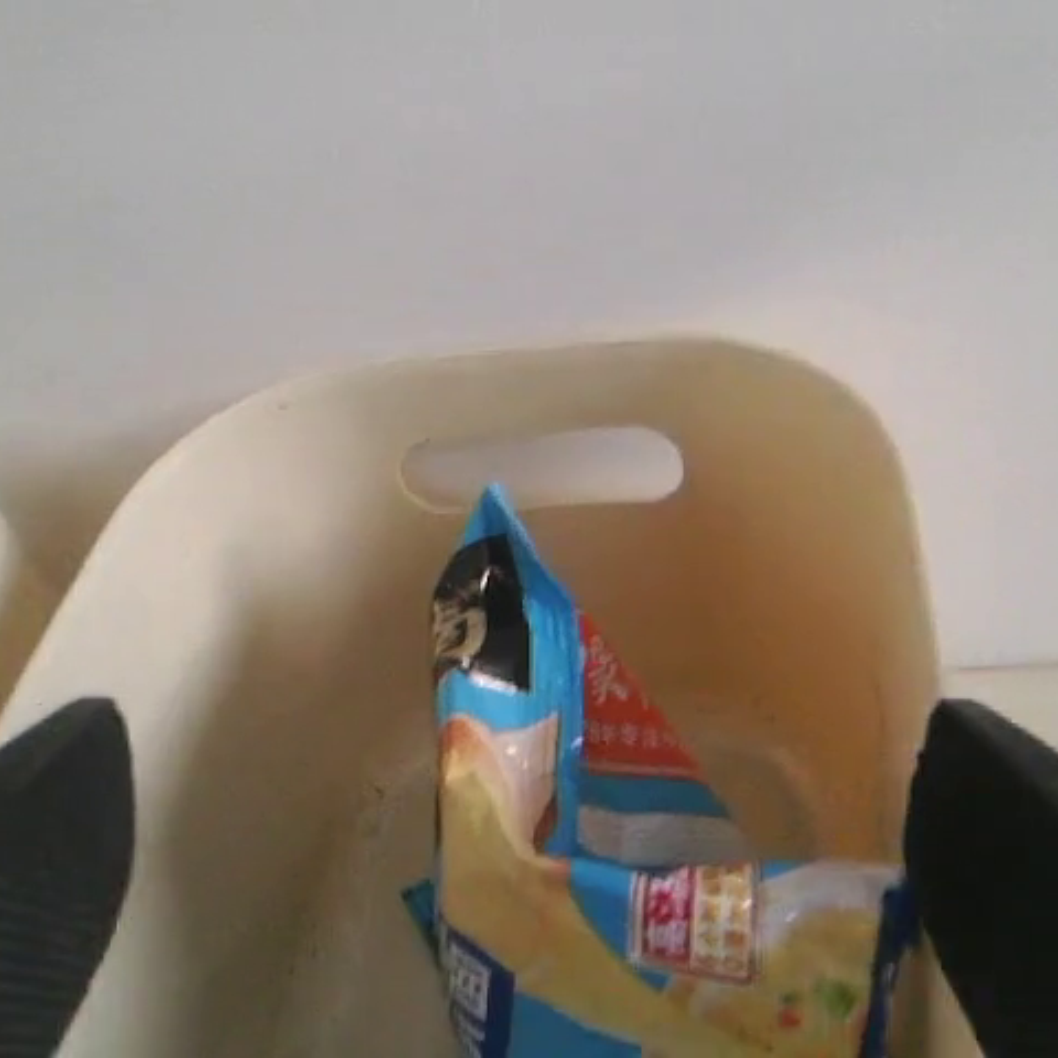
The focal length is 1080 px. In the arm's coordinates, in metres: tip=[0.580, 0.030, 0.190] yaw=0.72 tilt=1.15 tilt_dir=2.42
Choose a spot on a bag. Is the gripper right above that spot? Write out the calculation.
Bag: at (560, 858)
Spot straight below the gripper: (645, 1007)
Offset right in the image ≈ -0.011 m
Offset up in the image ≈ 0.021 m
Image right, in the arm's axes = (cos(yaw), sin(yaw)) = (cos(0.72), sin(0.72)) = (0.752, 0.659)
Image up, in the arm's axes = (-sin(yaw), cos(yaw)) = (-0.659, 0.752)
Move = offset right × image right + offset up × image up = -0.011 × (0.752, 0.659) + 0.021 × (-0.659, 0.752) = (-0.022, 0.009) m
New position = tip + move = (0.580, 0.030) + (-0.022, 0.009) = (0.558, 0.039) m
Length of the move = √((-0.022)² + 0.009²) = 0.024 m
Lined up (within 0.02 m)? 0.024 ≥ 0.02, so no
